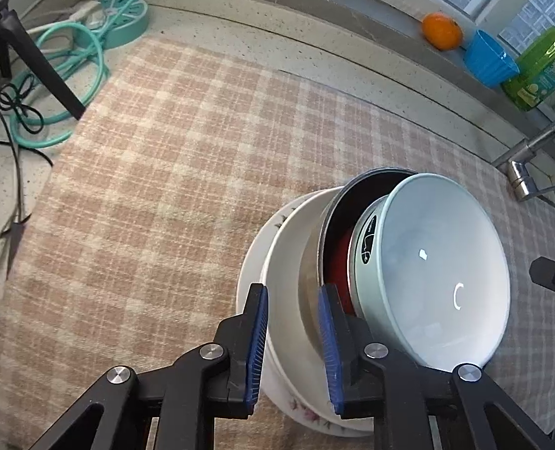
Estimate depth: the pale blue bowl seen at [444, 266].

The depth is 15.9cm.

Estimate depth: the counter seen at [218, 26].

The depth is 39.6cm.

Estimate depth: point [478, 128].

The depth is 51.3cm.

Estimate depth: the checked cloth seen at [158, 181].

The depth is 24.1cm.

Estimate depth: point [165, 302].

The depth is 21.1cm.

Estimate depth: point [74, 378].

The depth is 16.7cm.

